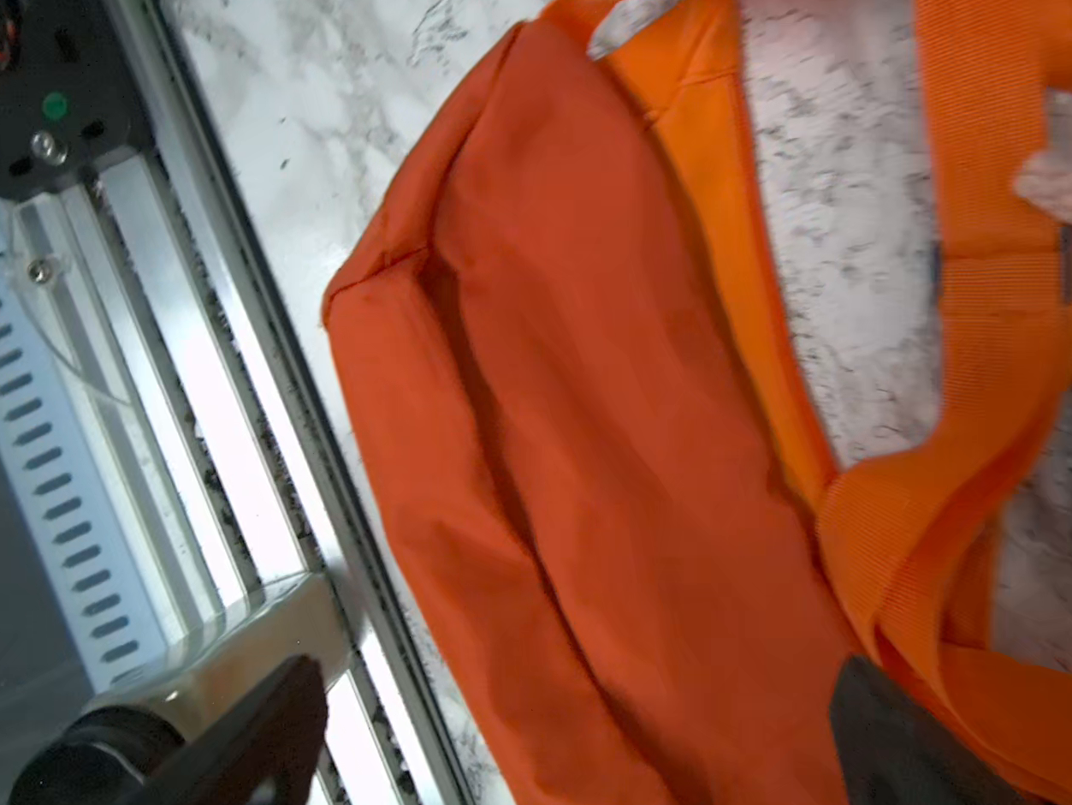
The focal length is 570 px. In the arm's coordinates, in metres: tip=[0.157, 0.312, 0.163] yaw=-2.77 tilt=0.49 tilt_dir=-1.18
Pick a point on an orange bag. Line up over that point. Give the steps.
Orange bag: pixel (604, 479)
Going straight down, the gripper lands at: (589, 524)
Error right in the picture: about 0.006 m
Error up in the picture: about 0.016 m
Picture right, in the arm's axes = (cos(yaw), sin(yaw)) = (cos(-2.77), sin(-2.77)) = (-0.932, -0.363)
Picture up, in the arm's axes = (-sin(yaw), cos(yaw)) = (0.363, -0.932)
Move = error right * picture right + error up * picture up = 0.006 * (-0.932, -0.363) + 0.016 * (0.363, -0.932) = (0.000, -0.017) m
Target = tip + move = (0.157, 0.312) + (0.000, -0.017) = (0.157, 0.295) m
Length of the move = sqrt(0.000^2 + (-0.017)^2) = 0.017 m
Already lined up (within 0.02 m)? 0.017 < 0.02, so yes
